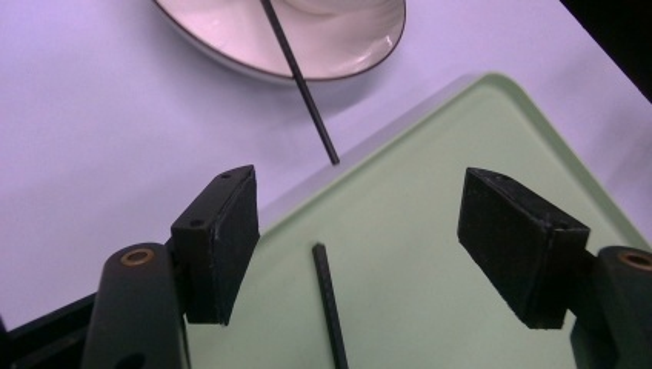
Estimate the real-world distance between point (x=25, y=259) and the leaning chopstick near (x=303, y=85).
About 15.0 centimeters.
What is the distance between the camera and point (x=569, y=66)?
About 34.4 centimeters from the camera.
How far is the leaning chopstick near (x=303, y=85) from where the picture was taken?
Close to 18.2 centimeters.
Please compare point (x=148, y=315) and point (x=182, y=202) and say which is nearer to the camera.
Point (x=148, y=315), I think.
Between point (x=263, y=214) and point (x=383, y=43), which is nearer the lens?
Should be point (x=263, y=214).
the depth at point (x=25, y=259)?
Its depth is about 14.1 centimeters.
Please report the distance between the lens and point (x=342, y=168).
I'd say 21.3 centimeters.
